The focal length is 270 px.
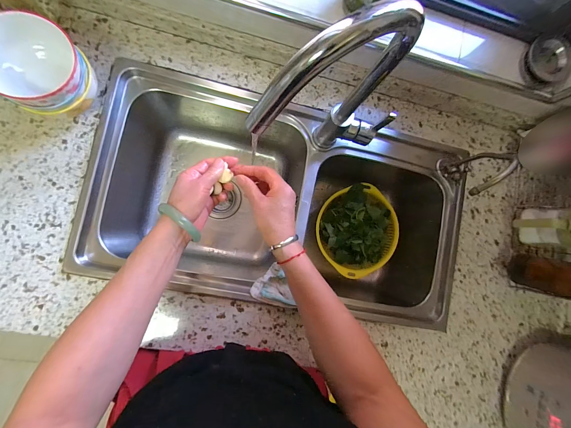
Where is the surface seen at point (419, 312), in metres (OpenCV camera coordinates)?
(0.288, 0.212, 0.587)

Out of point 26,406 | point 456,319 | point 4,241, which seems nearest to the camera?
point 26,406

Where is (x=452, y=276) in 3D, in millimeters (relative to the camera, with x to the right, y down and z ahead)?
(358, 135, 584)

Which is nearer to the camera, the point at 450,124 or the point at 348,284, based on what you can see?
the point at 450,124

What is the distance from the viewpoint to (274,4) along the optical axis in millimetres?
480

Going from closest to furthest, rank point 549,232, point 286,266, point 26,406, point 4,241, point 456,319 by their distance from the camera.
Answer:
point 26,406
point 286,266
point 4,241
point 549,232
point 456,319

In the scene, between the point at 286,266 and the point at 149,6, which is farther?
the point at 149,6

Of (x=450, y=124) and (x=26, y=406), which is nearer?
(x=26, y=406)

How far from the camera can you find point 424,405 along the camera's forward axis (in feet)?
1.854

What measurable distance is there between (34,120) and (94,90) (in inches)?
5.07

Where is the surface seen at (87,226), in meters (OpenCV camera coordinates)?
(-0.353, 0.023, 0.485)

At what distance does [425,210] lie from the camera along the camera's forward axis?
655mm

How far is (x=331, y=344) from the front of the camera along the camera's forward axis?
0.334 meters

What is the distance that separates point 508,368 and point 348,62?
28.81 inches

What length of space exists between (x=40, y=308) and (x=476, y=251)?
855 mm

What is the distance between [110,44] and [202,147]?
27.8 cm

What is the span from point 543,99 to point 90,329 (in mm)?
815

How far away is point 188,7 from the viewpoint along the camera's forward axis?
18.95 inches

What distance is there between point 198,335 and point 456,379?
54.6cm

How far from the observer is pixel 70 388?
251mm

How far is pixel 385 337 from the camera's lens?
0.559 metres

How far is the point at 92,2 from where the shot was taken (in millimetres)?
478

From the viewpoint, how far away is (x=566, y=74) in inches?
18.98
